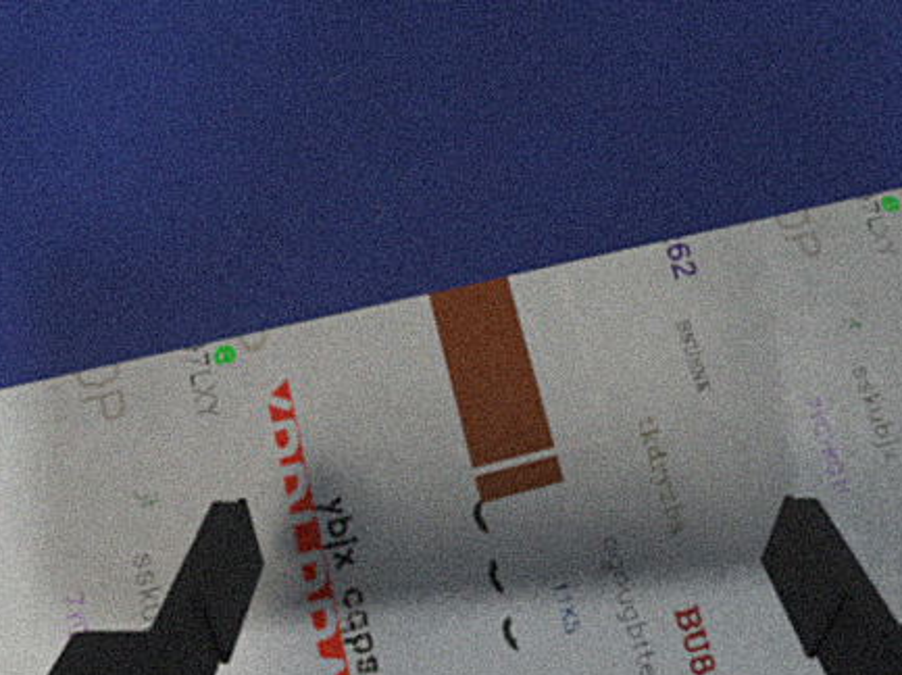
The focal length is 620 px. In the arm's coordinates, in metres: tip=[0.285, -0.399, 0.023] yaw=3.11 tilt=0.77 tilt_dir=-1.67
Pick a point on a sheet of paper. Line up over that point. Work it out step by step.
Sheet of paper: at (605, 488)
Spot straight below the gripper: (504, 524)
Gap right in the image ≈ 0.026 m
Gap up in the image ≈ 0.009 m
Image right, in the arm's axes = (cos(yaw), sin(yaw)) = (cos(3.11), sin(3.11)) = (-1.000, 0.032)
Image up, in the arm's axes = (-sin(yaw), cos(yaw)) = (-0.032, -1.000)
Move = gap right · image right + gap up · image up = 0.026 · (-1.000, 0.032) + 0.009 · (-0.032, -1.000) = (-0.026, -0.008) m
New position = tip + move = (0.285, -0.399) + (-0.026, -0.008) = (0.259, -0.407) m
Length of the move = √((-0.026)² + (-0.008)²) = 0.027 m
Lined up before the move (within 0.02 m)? 0.027 ≥ 0.02, so no
